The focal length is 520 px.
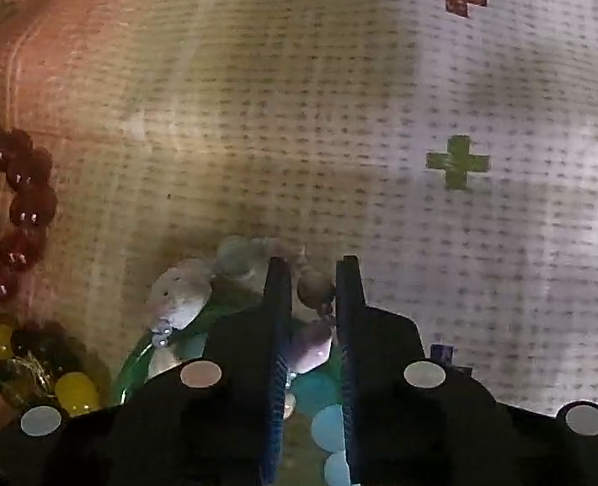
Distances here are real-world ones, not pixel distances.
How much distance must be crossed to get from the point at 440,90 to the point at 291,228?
55mm

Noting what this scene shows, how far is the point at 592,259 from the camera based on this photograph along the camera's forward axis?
12.0 centimetres

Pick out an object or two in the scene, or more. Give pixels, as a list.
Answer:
- pale bracelet (189, 295)
- green bangle (138, 375)

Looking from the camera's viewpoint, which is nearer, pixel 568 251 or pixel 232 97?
pixel 568 251

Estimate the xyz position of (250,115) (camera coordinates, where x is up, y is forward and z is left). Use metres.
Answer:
(0.035, 0.140, 0.014)

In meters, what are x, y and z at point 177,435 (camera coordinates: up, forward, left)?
(-0.028, 0.071, 0.018)

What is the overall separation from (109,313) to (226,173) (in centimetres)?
5.3

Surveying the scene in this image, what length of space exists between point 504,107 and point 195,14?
0.327 ft

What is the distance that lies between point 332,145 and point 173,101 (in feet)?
0.161

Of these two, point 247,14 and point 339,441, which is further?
point 247,14

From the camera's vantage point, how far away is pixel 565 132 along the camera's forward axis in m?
0.125

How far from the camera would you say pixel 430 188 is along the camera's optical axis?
13.1cm

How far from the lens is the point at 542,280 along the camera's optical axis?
0.401 feet

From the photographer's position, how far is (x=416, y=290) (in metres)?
0.129

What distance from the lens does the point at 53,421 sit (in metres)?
0.071

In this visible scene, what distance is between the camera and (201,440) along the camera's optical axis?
0.074 m

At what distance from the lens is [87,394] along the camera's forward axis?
0.446ft

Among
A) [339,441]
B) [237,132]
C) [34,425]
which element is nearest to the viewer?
[34,425]
